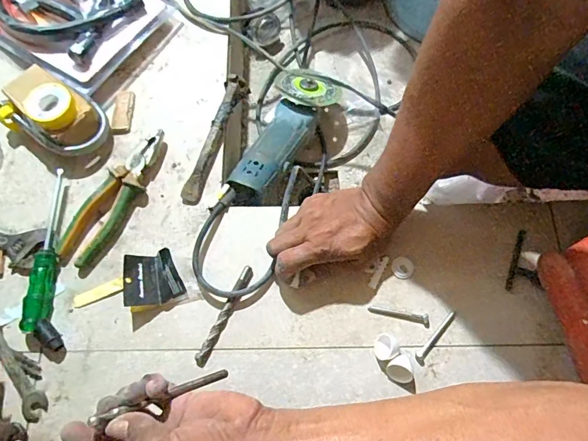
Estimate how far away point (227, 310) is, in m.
0.454
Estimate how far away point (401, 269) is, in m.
0.478
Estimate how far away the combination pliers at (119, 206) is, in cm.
50.2
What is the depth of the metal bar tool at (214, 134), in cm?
53.0
